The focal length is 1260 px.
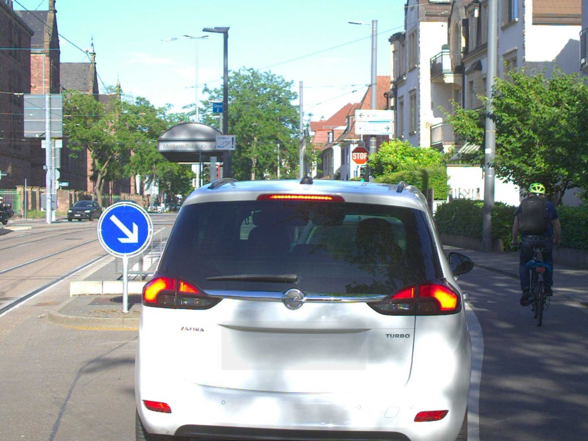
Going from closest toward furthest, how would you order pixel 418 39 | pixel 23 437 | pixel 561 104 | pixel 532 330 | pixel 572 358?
1. pixel 23 437
2. pixel 572 358
3. pixel 532 330
4. pixel 561 104
5. pixel 418 39

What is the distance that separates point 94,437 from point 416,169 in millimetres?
49791

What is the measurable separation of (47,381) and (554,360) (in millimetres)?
5070

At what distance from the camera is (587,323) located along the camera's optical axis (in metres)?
16.2

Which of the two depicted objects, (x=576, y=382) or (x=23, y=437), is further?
(x=576, y=382)

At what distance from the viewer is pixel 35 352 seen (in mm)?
12284

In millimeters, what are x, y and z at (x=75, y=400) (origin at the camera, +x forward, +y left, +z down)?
(9506, 1647, 1348)

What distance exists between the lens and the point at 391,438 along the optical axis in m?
6.16

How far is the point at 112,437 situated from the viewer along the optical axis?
8101 mm

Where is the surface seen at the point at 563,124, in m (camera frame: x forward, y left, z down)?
(29.92, -6.39, -2.26)

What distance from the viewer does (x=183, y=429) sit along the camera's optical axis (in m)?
6.28

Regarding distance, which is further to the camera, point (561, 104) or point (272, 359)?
point (561, 104)

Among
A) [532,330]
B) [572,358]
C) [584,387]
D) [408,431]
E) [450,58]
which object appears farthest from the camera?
[450,58]

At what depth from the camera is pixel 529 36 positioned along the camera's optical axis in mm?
50916

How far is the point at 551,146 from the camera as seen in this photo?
34.7 m

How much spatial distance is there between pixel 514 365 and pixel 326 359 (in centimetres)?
614

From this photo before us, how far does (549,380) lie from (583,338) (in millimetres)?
3593

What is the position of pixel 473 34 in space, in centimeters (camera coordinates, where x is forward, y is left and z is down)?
(6374, -907, -933)

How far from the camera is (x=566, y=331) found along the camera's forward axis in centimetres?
1522

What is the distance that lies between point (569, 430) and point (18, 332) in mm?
7376

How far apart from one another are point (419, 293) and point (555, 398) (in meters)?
4.37

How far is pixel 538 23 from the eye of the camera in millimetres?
49567

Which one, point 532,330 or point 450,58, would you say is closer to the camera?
point 532,330
